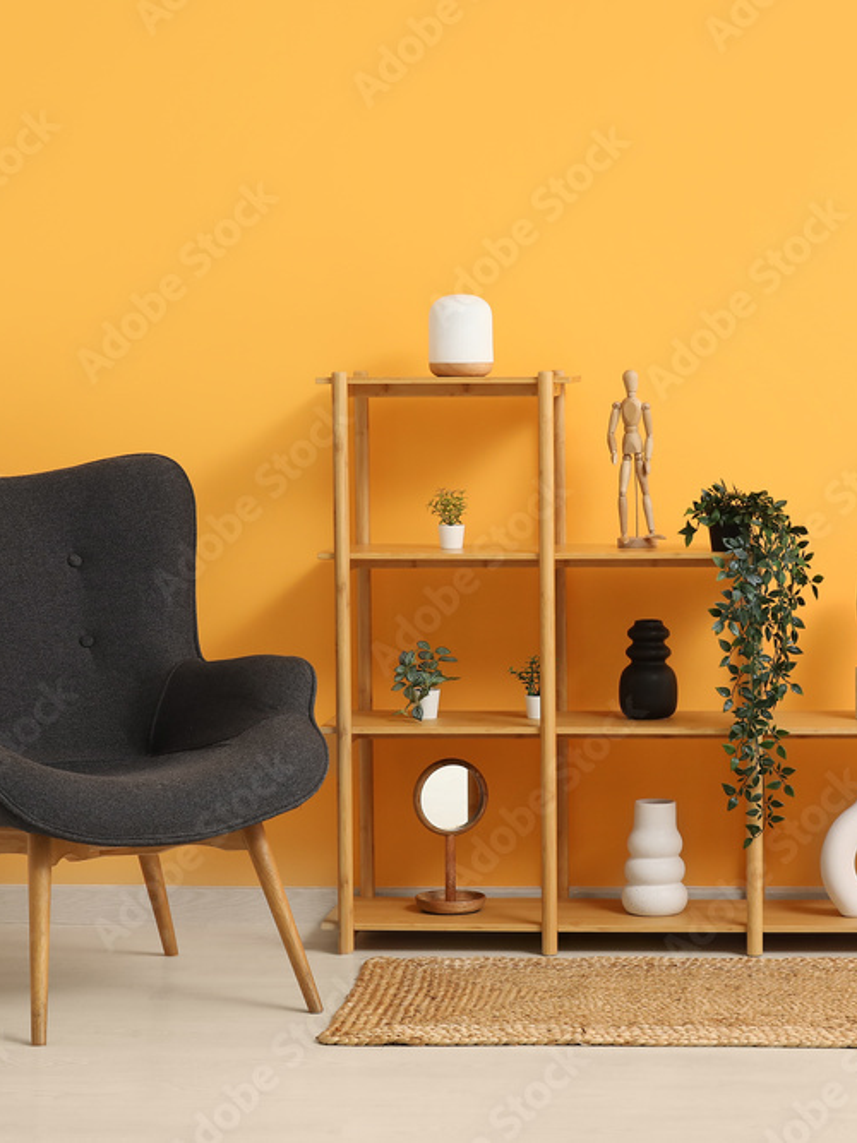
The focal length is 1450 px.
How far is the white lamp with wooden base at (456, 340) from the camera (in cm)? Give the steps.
Endpoints: (460, 294), (460, 376)
Physical size ≈ 16.8 cm
Size in the image = 376 - 294 = 82 px
Distance = focal length · physical size / size in the image = 1450 · 16.8 / 82 = 297.1 cm
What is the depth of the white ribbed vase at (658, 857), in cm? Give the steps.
Endpoints: (653, 798), (652, 915)
Physical size ≈ 24.7 cm
Size in the image = √((653 - 652)² + (915 - 798)²) = 117 px
Distance = focal length · physical size / size in the image = 1450 · 24.7 / 117 = 306.1 cm
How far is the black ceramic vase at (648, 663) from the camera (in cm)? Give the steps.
Endpoints: (648, 619), (648, 719)
Physical size ≈ 20.7 cm
Size in the image = 719 - 619 = 100 px
Distance = focal length · physical size / size in the image = 1450 · 20.7 / 100 = 300.1 cm
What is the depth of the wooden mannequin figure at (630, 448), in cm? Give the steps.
Endpoints: (623, 374), (631, 543)
Physical size ≈ 35.0 cm
Size in the image = √((631 - 623)² + (543 - 374)²) = 169 px
Distance = focal length · physical size / size in the image = 1450 · 35.0 / 169 = 300.3 cm
